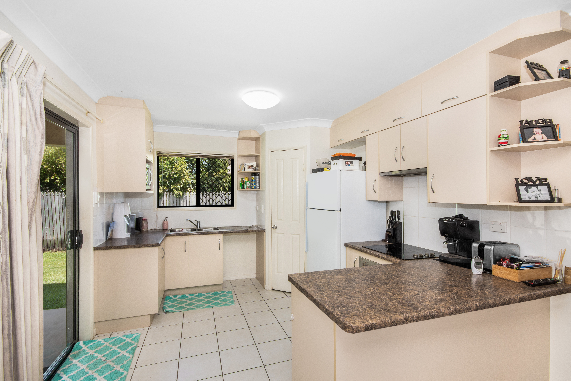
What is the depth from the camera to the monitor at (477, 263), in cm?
173.2
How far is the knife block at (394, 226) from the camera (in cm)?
281.4
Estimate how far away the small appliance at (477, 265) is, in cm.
173.2
